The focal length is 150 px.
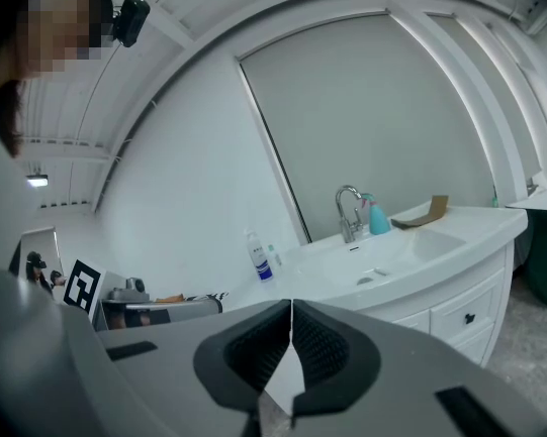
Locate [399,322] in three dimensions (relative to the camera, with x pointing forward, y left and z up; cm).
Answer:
(26.5, -31.8, -26.8)

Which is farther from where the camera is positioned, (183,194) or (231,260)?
(183,194)

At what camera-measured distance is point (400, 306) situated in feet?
0.86

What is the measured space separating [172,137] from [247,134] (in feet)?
2.65

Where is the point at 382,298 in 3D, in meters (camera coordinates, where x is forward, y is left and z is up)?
(0.256, -0.232, -0.173)

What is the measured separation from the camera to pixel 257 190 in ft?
2.93

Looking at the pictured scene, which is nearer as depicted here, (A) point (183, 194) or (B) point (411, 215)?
(B) point (411, 215)

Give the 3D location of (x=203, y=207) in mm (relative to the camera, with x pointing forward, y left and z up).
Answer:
(1058, 500, 81)

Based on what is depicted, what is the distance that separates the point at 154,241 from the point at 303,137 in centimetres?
166.9

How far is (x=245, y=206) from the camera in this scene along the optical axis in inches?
36.68

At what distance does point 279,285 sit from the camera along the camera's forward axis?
53.9 centimetres

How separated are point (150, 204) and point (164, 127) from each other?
0.76m

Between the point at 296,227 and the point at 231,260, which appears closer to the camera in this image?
the point at 296,227

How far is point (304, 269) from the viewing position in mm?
682

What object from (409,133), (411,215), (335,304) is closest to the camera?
(335,304)

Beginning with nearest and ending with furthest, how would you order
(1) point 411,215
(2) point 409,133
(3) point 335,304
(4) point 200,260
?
(3) point 335,304
(1) point 411,215
(2) point 409,133
(4) point 200,260

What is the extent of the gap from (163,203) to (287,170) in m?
1.14

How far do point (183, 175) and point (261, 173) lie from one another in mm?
693

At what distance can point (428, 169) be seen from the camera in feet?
2.22

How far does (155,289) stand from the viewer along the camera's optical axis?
1488mm

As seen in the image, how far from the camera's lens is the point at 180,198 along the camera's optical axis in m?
1.15

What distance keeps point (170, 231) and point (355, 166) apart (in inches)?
60.64

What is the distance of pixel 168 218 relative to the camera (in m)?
1.23
